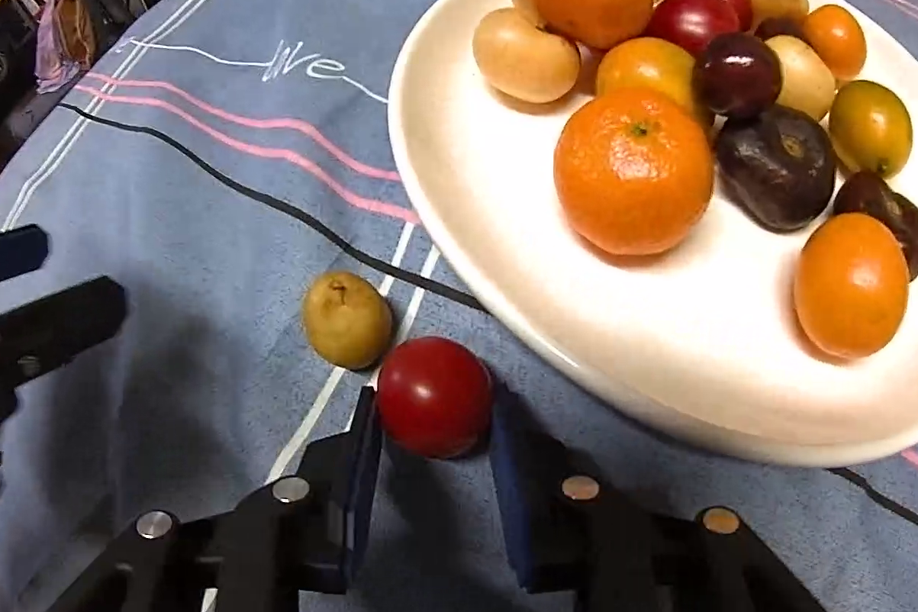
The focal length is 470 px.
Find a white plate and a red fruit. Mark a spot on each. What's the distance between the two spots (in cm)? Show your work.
White plate: pixel (691, 343), depth ~ 11.7 cm
Red fruit: pixel (433, 391), depth ~ 10.6 cm
Gap in the image plane ~ 7.3 cm
Depth gap = 11.7 - 10.6 = 1.1 cm
Distance = sqrt(gap in the image plane**2 + depth gap**2) = sqrt(7.3**2 + 1.1**2) = 7.4 cm
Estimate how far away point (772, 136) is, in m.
0.114
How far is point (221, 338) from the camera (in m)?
0.154
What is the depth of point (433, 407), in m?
0.105
